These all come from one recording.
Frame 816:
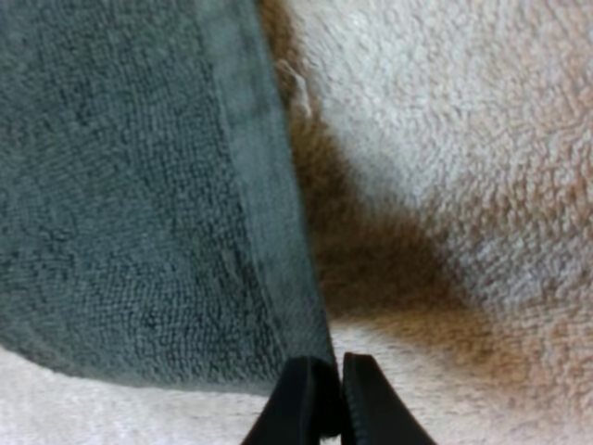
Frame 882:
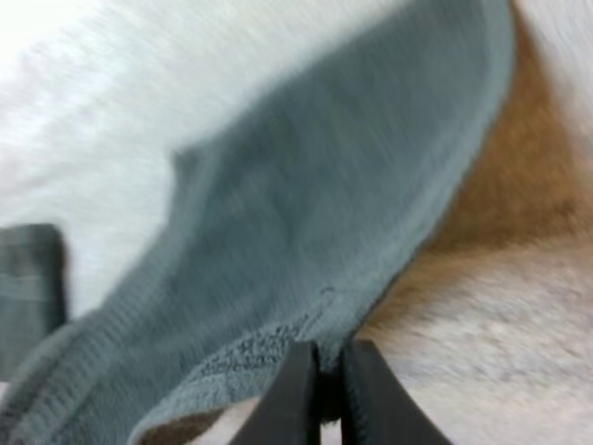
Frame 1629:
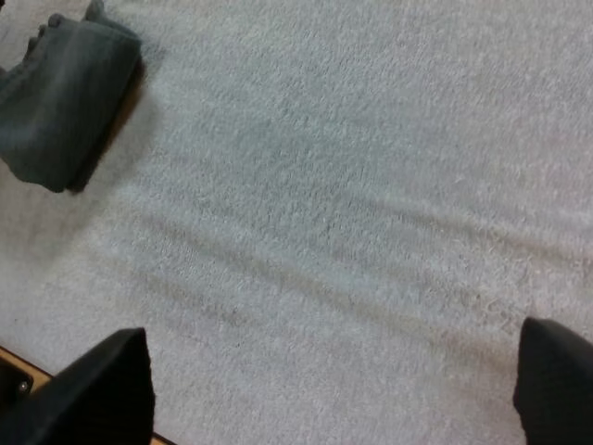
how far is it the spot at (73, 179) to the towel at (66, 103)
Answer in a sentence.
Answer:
distance from the spot at (73, 179) to the towel at (66, 103) is roughly 70 mm
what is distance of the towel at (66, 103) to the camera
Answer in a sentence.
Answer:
The distance from the camera to the towel at (66, 103) is 522 mm.
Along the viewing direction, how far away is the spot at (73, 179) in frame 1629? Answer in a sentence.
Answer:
Relative to the camera, the spot at (73, 179) in frame 1629 sits at a depth of 540 mm.
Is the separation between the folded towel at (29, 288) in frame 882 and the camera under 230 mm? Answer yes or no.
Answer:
no
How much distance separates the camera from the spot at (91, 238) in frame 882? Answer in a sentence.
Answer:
Relative to the camera, the spot at (91, 238) in frame 882 sits at a depth of 529 mm.
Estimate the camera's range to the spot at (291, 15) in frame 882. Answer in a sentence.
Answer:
Measured from the camera, the spot at (291, 15) in frame 882 is 402 mm away.
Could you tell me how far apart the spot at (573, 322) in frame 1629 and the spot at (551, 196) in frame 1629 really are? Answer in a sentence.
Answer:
The distance separating the spot at (573, 322) in frame 1629 and the spot at (551, 196) in frame 1629 is roughly 80 mm.
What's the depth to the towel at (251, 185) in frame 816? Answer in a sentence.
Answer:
As far as I can tell, the towel at (251, 185) in frame 816 is 136 mm from the camera.
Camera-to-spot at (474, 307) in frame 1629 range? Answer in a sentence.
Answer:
From the lens, the spot at (474, 307) in frame 1629 is about 359 mm away.
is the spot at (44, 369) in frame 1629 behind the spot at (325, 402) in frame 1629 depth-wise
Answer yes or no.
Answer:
yes
